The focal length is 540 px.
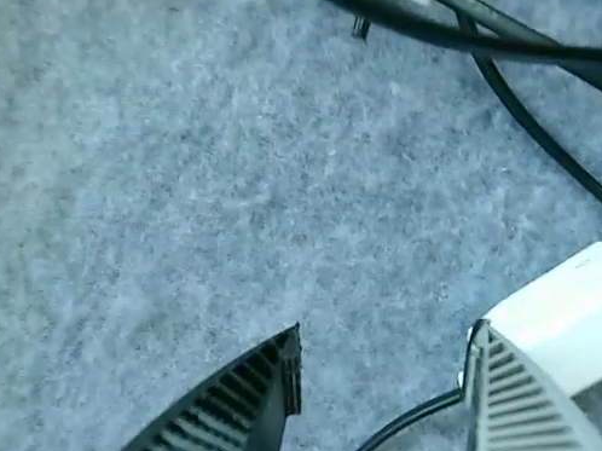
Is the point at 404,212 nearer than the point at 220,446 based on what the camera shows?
No

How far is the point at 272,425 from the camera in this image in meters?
0.105

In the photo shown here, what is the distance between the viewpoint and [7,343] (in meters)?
0.223

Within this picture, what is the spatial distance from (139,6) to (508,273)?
0.148 meters

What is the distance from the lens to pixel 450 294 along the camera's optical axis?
172mm

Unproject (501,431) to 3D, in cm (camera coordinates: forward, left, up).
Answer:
(8.8, -3.3, -3.4)

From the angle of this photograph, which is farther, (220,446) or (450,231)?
(450,231)

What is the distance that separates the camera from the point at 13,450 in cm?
22.9

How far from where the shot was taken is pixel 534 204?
161mm

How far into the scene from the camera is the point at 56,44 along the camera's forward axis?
0.198 metres

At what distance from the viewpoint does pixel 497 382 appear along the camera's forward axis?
10.1 cm

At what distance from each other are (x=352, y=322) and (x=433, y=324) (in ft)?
0.088

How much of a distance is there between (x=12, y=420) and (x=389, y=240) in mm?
172

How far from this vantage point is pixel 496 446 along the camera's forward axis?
0.277 ft

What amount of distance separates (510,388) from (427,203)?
0.265ft

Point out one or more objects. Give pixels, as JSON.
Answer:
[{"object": "white outlet block", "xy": [586, 308]}, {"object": "grey carpet", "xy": [190, 168]}, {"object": "thin black lead", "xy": [369, 447]}]

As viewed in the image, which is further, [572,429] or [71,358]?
[71,358]

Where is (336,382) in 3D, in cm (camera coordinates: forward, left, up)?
(18.5, -1.2, -5.4)
